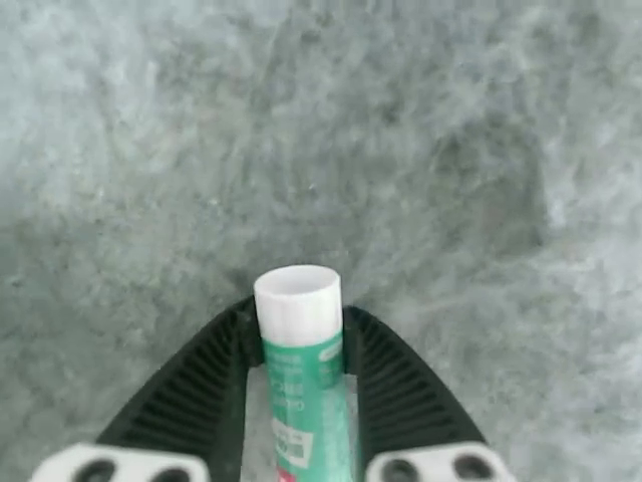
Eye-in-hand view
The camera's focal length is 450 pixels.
Prompt: Is it the case that the spot at x=267, y=448 lies farther from the camera than the glue stick seen at x=299, y=330? Yes or no?
Response: yes

Prompt: Give the depth of the spot at x=619, y=54 relative to the camera. [cm] No need to be exact.
Response: 11 cm

Prompt: how far away is the spot at x=298, y=158 from the glue stick seen at x=299, y=330
[cm] No need to be exact.
Response: 4 cm

Prompt: Quick one: depth of the spot at x=515, y=271 in cm? No need to be exact.
Response: 12 cm

